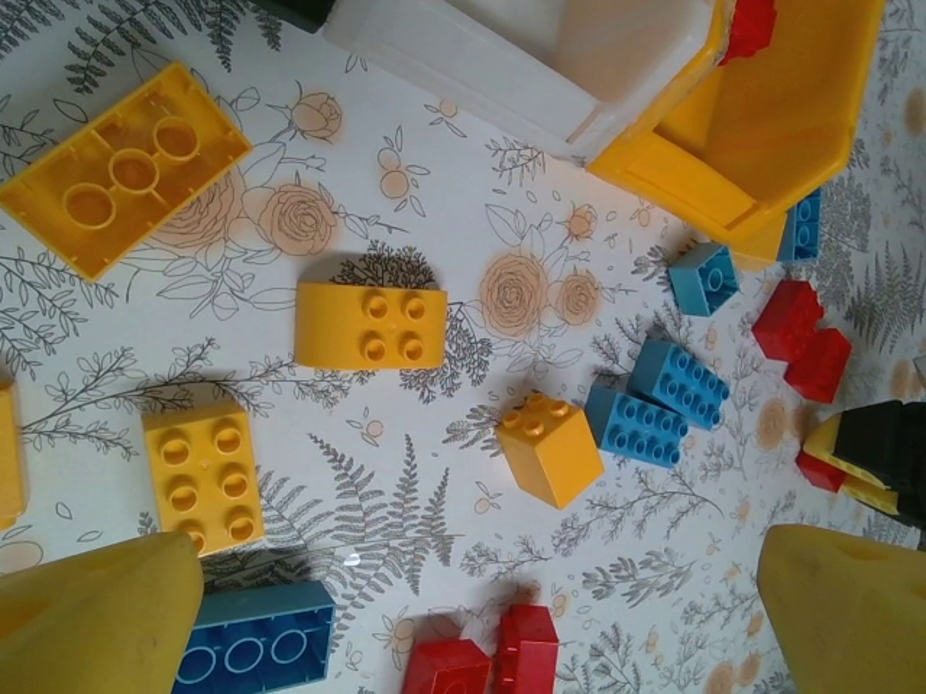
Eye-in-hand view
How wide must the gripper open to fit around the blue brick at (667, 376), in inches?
approx. 1.3 inches

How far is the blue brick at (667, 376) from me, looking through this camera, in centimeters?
approx. 31.0 centimeters

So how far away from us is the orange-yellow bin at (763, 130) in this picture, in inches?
approx. 11.9 inches

